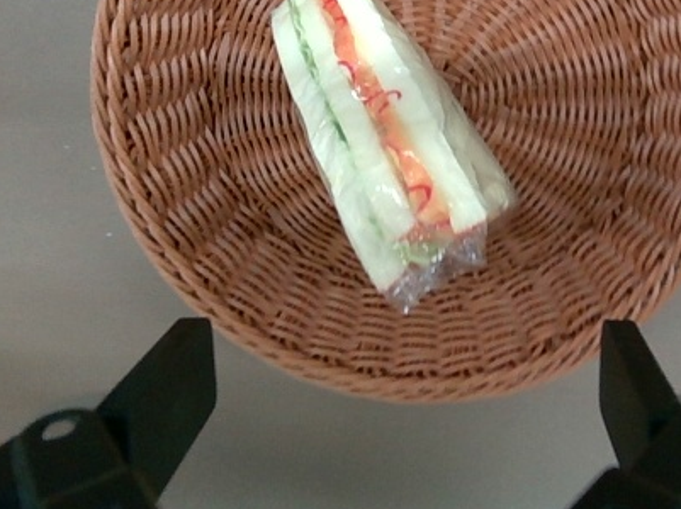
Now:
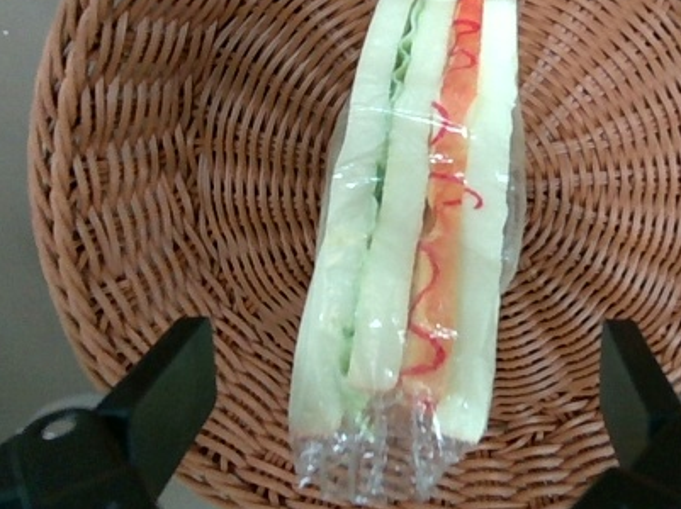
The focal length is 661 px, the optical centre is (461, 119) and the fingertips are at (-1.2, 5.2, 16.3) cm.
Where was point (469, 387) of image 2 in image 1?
[456, 193]
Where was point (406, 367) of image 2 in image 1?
[414, 210]
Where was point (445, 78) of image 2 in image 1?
[334, 43]
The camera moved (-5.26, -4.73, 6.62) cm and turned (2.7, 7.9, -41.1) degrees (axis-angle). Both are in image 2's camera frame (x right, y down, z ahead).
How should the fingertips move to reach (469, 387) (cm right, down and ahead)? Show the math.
In image 1: (456, 193)
Lens distortion: small
Corrected for the turn = (456, 193) rotated by (-2.7, -7.9, 41.1) degrees = (312, 170)
Disparity in y = 170 - 387 = -217 px
Pixels from centre = 170 - 119 = 51 px
Depth = (focal length · move down - pixels from centre · move ahead) / disparity = (661 · (-4.73) - 51 · 6.62) / (-217) = (-3126.53 - 337.62) / (-217) = -3464.15 / (-217) = 16.0 cm
Right of the camera = (x - centre x) · depth / focal length = (469 - 461) · 16.0 / 661 = 0.2 cm
Down from the camera = (y - centre y) · depth / focal length = (387 - 119) · 16.0 / 661 = 6.5 cm
From the fingertips = (right, down, depth) - fingertips = (0.2, 6.5, 16.0) - (-1.2, 5.2, 16.3) = (1.4, 1.3, -0.3) cm
Between the fingers? maybe
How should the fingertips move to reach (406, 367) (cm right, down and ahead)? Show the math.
In image 1: (414, 210)
Lens distortion: small
Corrected for the turn = (414, 210) rotated by (-2.7, -7.9, 41.1) degrees = (267, 155)
Disparity in y = 155 - 367 = -212 px
Pixels from centre = 155 - 119 = 36 px
Depth = (focal length · move down - pixels from centre · move ahead) / disparity = (661 · (-4.73) - 36 · 6.62) / (-212) = (-3126.53 - 238.32) / (-212) = -3364.85 / (-212) = 15.9 cm
Right of the camera = (x - centre x) · depth / focal length = (406 - 461) · 15.9 / 661 = -1.3 cm
Down from the camera = (y - centre y) · depth / focal length = (367 - 119) · 15.9 / 661 = 6.0 cm
From the fingertips = (right, down, depth) - fingertips = (-1.3, 6.0, 15.9) - (-1.2, 5.2, 16.3) = (-0.1, 0.8, -0.4) cm
Between the fingers? yes
